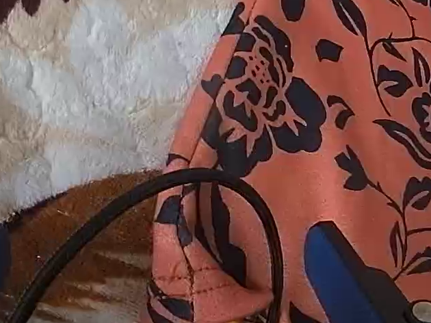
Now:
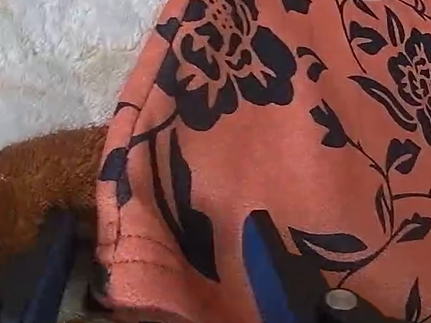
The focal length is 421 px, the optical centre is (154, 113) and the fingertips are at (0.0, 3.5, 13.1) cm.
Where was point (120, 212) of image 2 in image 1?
[185, 251]
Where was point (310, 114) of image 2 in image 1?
[335, 160]
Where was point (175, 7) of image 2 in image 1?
[218, 63]
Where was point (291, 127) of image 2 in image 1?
[318, 172]
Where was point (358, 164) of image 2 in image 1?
[377, 204]
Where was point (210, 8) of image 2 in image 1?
[249, 65]
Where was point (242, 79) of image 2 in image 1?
[277, 129]
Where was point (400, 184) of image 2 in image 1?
[415, 220]
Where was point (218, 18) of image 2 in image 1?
[257, 74]
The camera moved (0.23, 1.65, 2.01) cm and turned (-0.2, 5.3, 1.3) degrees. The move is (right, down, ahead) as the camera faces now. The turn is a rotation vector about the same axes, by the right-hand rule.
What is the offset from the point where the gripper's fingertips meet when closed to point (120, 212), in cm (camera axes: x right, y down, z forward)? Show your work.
Match in image 1: (185, 251)
Lens distortion: too large to triangulate
Depth: about 10.9 cm
Right of the camera = (x - centre x) * depth / focal length = (120 - 154) * 10.9 / 421 = -0.9 cm
Down from the camera = (y - centre y) * depth / focal length = (212 - 113) * 10.9 / 421 = 2.6 cm
From the fingertips = (right, down, depth) - fingertips = (-0.9, 2.6, 10.9) - (0.0, 3.5, 13.1) = (-0.9, -0.9, -2.2) cm
Between the fingers? maybe
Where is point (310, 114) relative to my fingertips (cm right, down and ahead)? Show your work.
Match in image 1: (335, 160)
Lens distortion: too large to triangulate
Depth: about 15.1 cm
Right of the camera: about 5.9 cm
Down from the camera: about 0.0 cm
From the fingertips = (right, down, depth) - fingertips = (5.9, 0.0, 15.1) - (0.0, 3.5, 13.1) = (5.9, -3.5, 2.0) cm
Between the fingers? no
